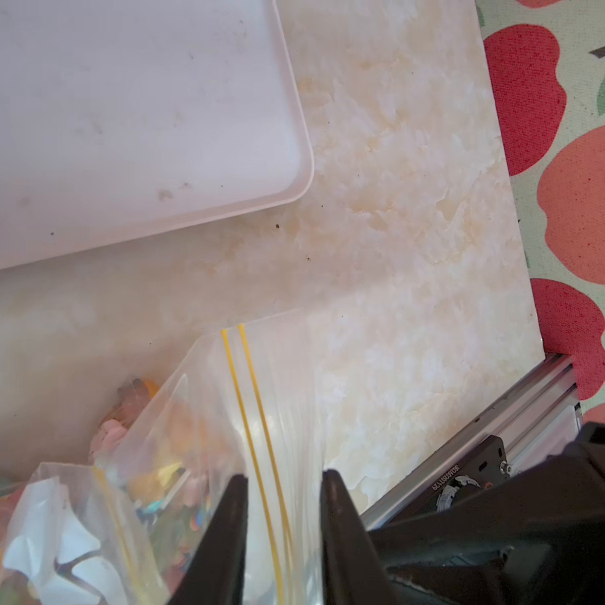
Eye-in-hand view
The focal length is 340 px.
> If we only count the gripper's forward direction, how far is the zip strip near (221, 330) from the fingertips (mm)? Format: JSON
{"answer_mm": 155}
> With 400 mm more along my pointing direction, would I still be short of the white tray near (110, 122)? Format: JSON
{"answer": false}
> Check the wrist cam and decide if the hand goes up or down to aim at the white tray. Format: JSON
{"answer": "up"}
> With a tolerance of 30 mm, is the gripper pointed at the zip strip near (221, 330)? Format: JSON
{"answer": false}
